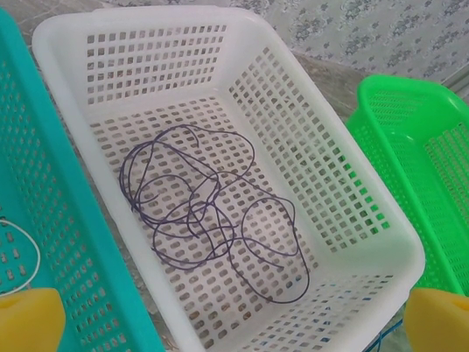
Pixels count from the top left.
Which side edge of the image, right or left, would the teal basket seen at (x=10, y=163) reach first if pushed sideways along the shortest route out? Left.
Sorting detections by x ascending, would the white basket seen at (x=131, y=73) come before or after an object sitting exactly at the image centre? Before.
Pushing the white basket seen at (x=131, y=73) from its left side in the image, would it travel toward the edge or the middle of the photo? The middle.
